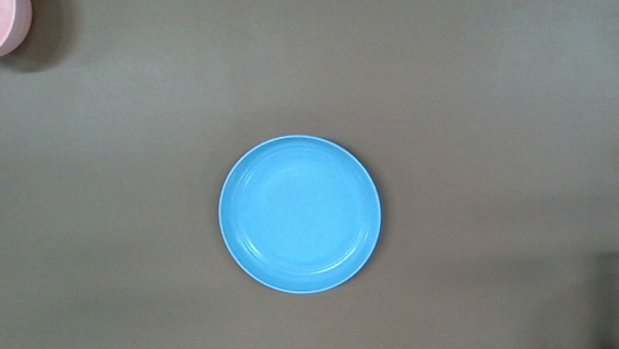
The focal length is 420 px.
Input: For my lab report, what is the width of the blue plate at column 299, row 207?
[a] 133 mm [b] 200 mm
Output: [b] 200 mm
